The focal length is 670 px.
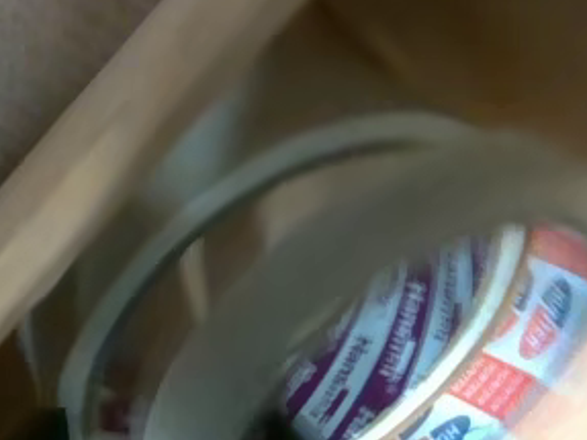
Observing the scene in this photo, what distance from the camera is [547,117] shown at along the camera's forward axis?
160 mm

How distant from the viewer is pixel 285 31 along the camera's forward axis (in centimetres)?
13.5

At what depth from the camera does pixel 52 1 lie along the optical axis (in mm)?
129

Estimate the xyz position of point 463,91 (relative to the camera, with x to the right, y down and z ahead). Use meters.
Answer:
(0.035, -0.028, 0.152)

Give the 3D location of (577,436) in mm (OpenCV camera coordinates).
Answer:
(76, 59, 201)

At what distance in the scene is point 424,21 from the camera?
14.6 cm

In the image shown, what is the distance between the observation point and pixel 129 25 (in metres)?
0.135

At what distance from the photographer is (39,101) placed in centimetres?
13.2

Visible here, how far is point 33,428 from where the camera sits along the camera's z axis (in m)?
0.079

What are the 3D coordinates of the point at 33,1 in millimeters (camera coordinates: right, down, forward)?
(-53, -45, 128)

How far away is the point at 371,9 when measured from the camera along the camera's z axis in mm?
142

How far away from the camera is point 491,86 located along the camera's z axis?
0.154m
